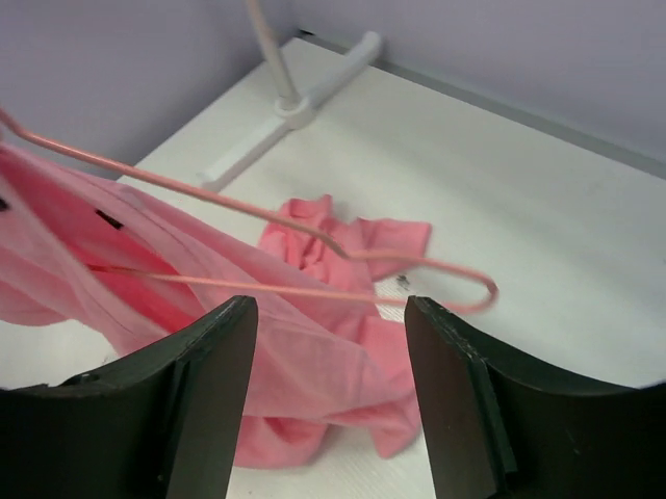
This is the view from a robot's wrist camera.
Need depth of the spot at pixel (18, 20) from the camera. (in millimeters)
About 508 mm
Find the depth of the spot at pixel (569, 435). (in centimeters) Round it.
About 5 cm
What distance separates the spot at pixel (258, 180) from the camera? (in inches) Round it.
About 23 in
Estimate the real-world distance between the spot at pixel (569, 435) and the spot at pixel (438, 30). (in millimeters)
About 608 mm
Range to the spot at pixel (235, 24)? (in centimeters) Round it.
About 70 cm
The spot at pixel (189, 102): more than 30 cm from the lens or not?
Yes
